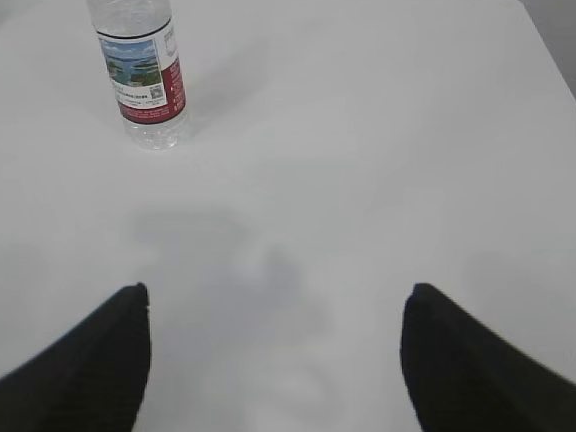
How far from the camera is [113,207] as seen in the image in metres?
0.431

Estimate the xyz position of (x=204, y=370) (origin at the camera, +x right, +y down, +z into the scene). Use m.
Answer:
(-0.058, 0.107, 0.346)

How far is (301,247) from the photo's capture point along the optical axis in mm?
411

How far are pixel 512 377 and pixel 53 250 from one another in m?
0.394

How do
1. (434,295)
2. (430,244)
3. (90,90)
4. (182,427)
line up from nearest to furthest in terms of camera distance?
(434,295), (182,427), (430,244), (90,90)

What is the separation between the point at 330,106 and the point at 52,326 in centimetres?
33.9

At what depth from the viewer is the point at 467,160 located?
48.1 cm

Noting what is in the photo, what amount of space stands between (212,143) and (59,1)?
34.0cm

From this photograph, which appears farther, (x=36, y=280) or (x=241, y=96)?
(x=241, y=96)

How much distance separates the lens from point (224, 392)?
0.337 m

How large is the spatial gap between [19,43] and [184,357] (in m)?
0.450

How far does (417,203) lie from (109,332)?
1.263 ft

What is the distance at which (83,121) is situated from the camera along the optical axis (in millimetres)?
499

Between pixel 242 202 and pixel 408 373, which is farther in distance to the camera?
pixel 242 202

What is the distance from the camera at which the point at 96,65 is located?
556mm

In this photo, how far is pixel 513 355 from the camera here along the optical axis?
0.085m

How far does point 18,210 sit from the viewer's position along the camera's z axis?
42.5cm

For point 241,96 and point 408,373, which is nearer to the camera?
point 408,373

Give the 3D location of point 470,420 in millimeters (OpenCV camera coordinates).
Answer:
(31, 34, 86)

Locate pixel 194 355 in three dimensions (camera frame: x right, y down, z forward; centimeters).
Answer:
(-6.6, 9.9, 35.2)

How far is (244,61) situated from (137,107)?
7.16 inches

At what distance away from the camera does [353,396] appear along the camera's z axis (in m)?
0.339

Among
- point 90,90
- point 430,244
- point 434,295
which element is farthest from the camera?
point 90,90
